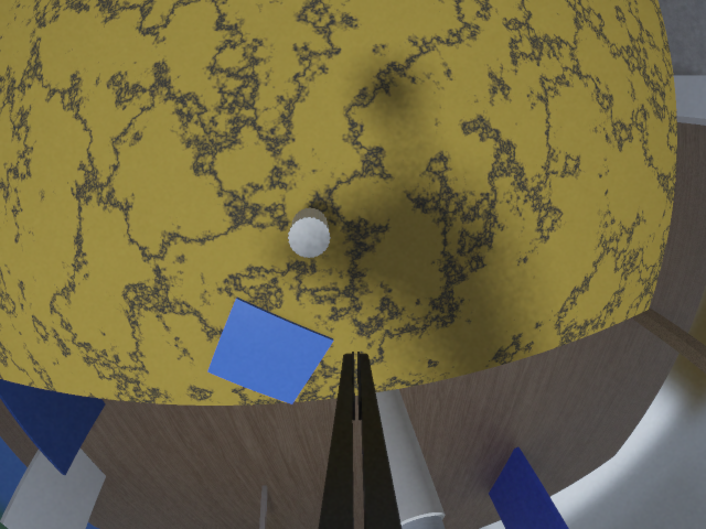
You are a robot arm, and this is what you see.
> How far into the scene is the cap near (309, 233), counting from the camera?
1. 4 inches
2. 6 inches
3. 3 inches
2
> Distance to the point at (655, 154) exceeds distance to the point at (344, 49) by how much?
2 inches
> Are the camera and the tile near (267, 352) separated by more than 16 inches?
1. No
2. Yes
1
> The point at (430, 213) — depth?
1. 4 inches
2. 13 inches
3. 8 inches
3
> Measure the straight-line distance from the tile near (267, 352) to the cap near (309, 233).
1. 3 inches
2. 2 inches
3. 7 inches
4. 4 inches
4
